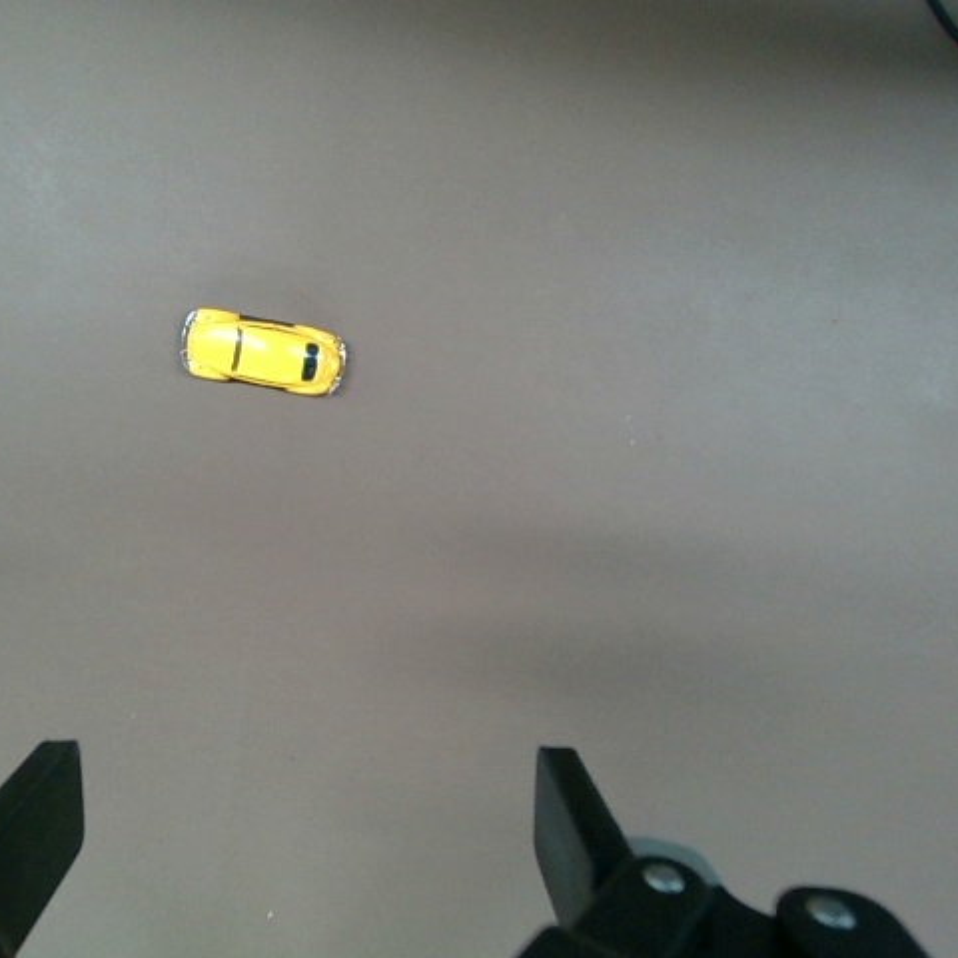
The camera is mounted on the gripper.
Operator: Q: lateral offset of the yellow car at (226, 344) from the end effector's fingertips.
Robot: Just about 7.9 centimetres left.
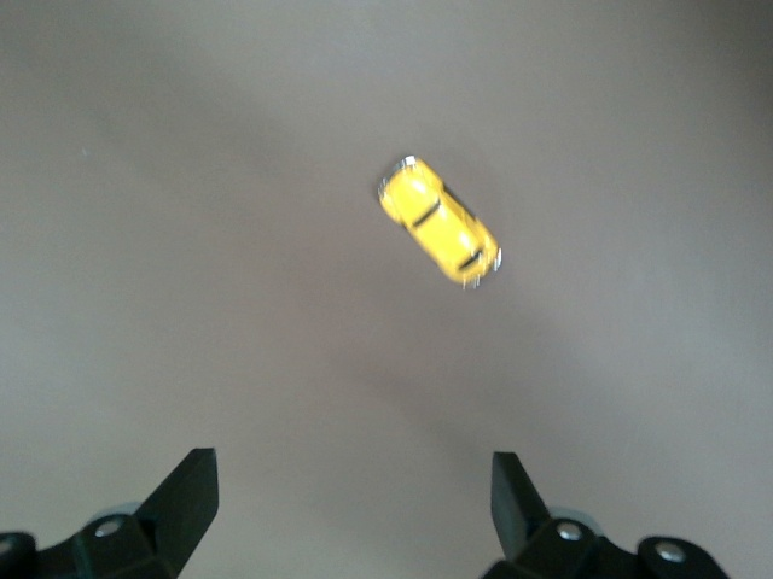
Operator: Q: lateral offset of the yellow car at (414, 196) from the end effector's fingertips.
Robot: Just about 3.1 centimetres right.
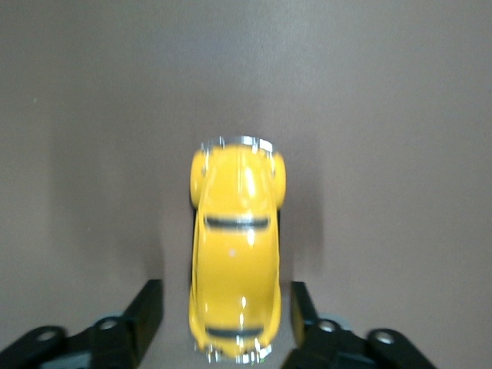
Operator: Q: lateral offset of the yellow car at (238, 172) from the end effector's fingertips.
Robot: Just about 0.6 centimetres right.
